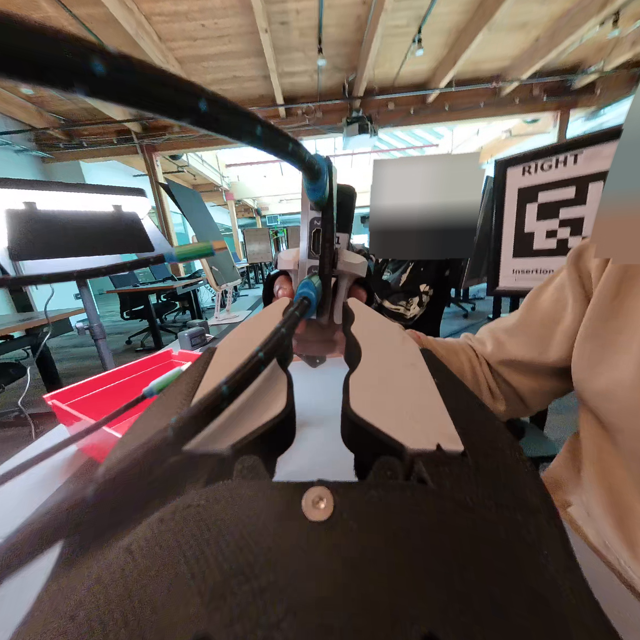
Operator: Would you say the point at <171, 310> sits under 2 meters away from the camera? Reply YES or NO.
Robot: NO.
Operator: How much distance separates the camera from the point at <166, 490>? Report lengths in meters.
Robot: 0.055 meters.
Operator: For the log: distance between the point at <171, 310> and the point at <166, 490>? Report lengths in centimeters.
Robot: 407.8 centimeters.
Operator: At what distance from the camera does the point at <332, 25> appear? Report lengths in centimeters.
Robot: 310.7 centimeters.
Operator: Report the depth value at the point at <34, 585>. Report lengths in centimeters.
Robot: 25.8 centimeters.
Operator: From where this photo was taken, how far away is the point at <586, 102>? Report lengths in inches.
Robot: 168.2 inches.
